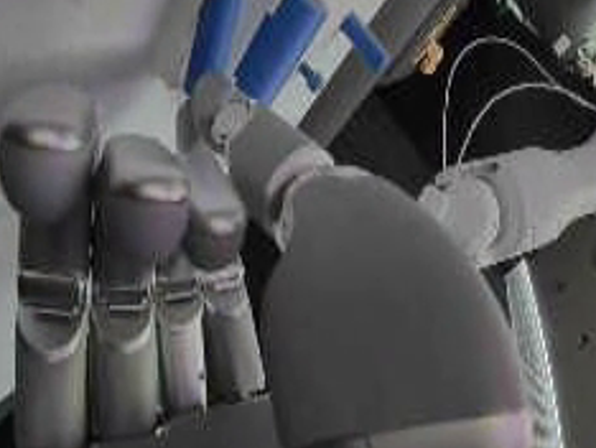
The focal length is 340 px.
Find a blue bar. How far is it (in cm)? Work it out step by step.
Position in the image: (286, 34)
Endpoints: (258, 28), (302, 55)
Span in pixels = √((302 − 258)² + (55 − 28)²) = 52 px
Physical span ≈ 2.2 cm
Distance from the camera = focal length × physical span ÷ span in pixels = 340 × 2.2 ÷ 52 = 14.4 cm
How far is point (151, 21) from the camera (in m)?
0.116
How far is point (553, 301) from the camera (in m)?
2.158
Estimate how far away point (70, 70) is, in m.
0.101
